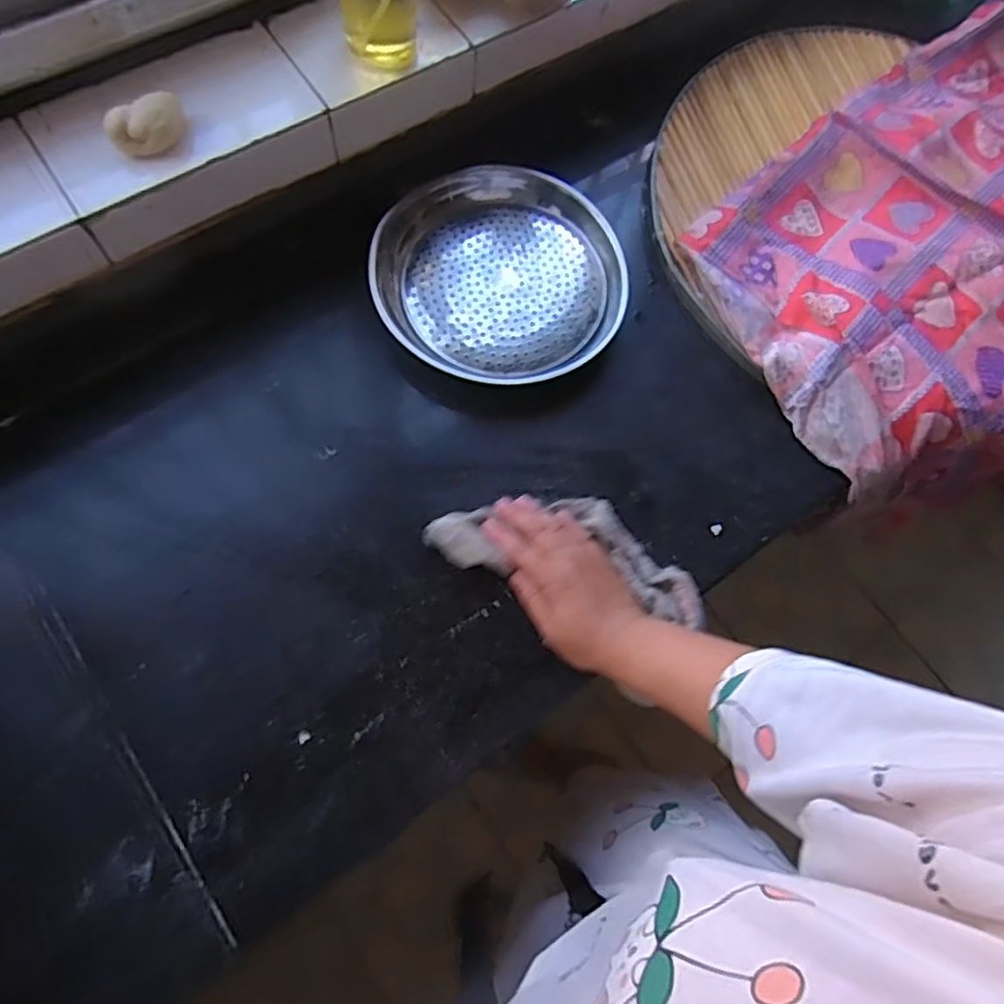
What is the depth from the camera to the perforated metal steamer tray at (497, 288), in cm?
58.8
